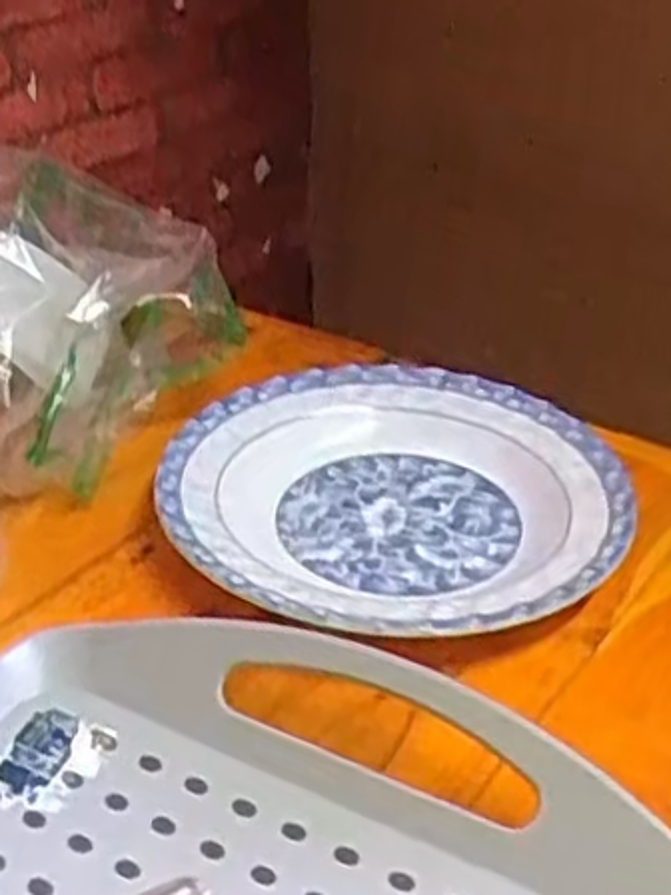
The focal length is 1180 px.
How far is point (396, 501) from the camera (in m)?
0.56
